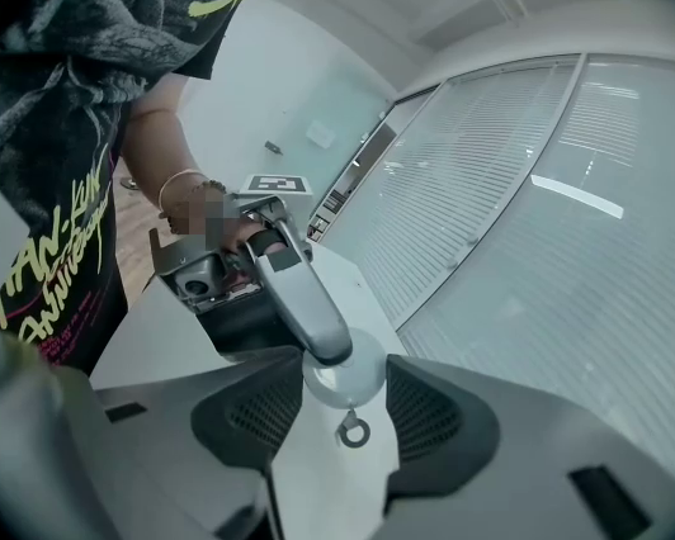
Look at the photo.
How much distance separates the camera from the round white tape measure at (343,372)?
Approx. 0.3 ft.
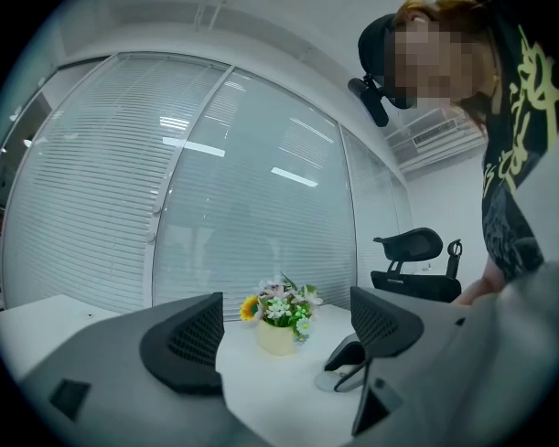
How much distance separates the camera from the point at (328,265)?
Approx. 2.4 ft.
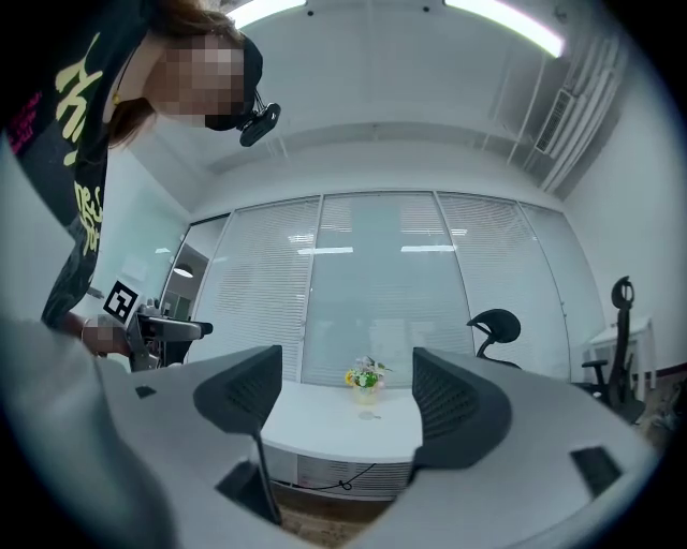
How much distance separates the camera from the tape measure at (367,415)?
Approx. 1.5 ft.
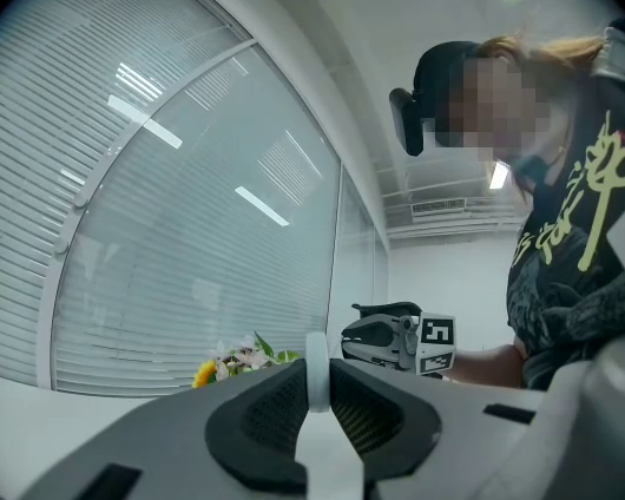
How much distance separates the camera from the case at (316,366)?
Approx. 0.3 ft.
